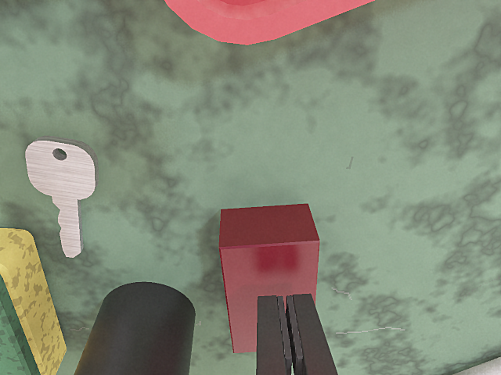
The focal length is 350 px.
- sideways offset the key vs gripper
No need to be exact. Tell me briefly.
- Probably 7 centimetres to the left.
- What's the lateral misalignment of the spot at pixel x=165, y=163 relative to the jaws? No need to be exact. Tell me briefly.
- Best guess: 4 centimetres to the left.
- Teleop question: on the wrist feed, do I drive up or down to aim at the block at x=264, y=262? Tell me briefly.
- Nudge it up.
